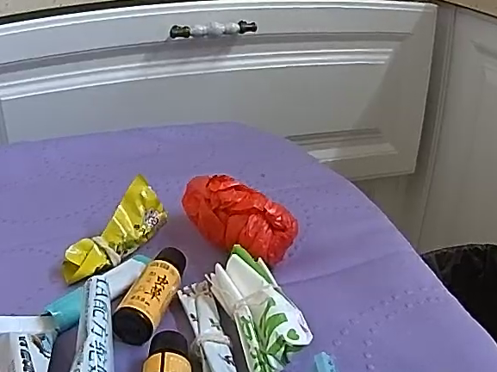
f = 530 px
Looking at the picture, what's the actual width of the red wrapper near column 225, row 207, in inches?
1.6
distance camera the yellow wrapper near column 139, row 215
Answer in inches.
13.7
